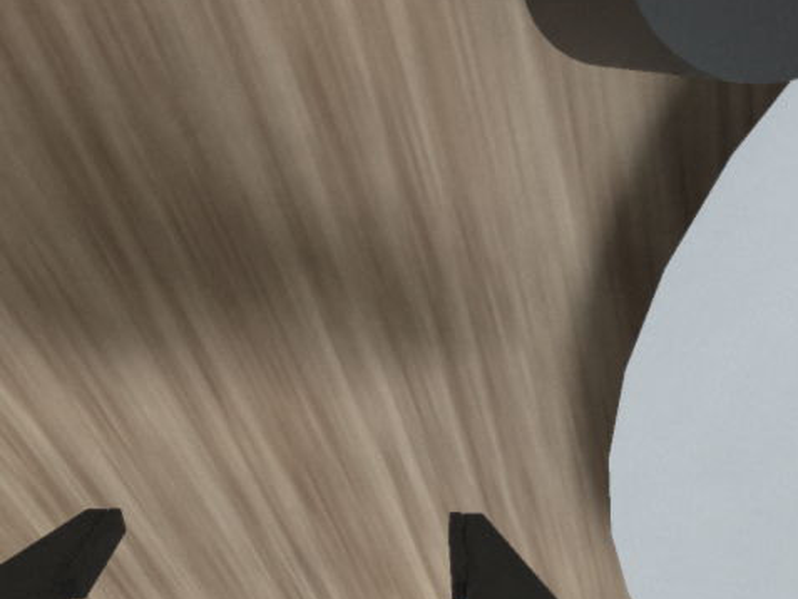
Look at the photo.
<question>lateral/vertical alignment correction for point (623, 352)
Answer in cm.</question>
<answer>7.7 cm right, 1.5 cm up</answer>
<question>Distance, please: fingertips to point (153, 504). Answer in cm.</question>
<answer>6.7 cm</answer>
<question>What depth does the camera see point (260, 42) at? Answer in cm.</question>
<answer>10.8 cm</answer>
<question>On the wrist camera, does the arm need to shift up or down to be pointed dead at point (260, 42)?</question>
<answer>up</answer>
